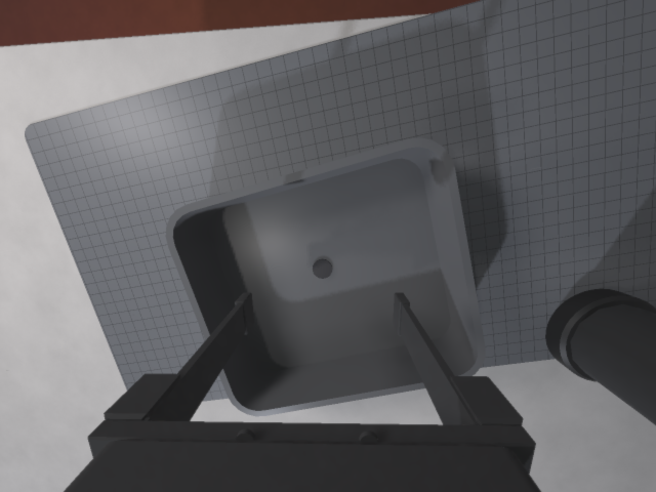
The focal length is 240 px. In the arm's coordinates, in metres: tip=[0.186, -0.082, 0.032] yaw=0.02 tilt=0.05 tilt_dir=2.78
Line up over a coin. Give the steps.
Coin: at (322, 269)
Where the gripper would land: (330, 271)
Offset right in the image ≈ -0.008 m
Offset up in the image ≈ 0.002 m
Image right, in the arm's axes = (cos(yaw), sin(yaw)) = (cos(0.02), sin(0.02)) = (1.000, 0.020)
Image up, in the arm's axes = (-sin(yaw), cos(yaw)) = (-0.020, 1.000)
Move = offset right * image right + offset up * image up = -0.008 * (1.000, 0.020) + 0.002 * (-0.020, 1.000) = (-0.008, 0.002) m
Target = tip + move = (0.186, -0.082) + (-0.008, 0.002) = (0.178, -0.080) m
Distance to move = sqrt((-0.008)^2 + 0.002^2) = 0.008 m
Lined up before moving (within 0.02 m)? 0.008 < 0.02, so yes
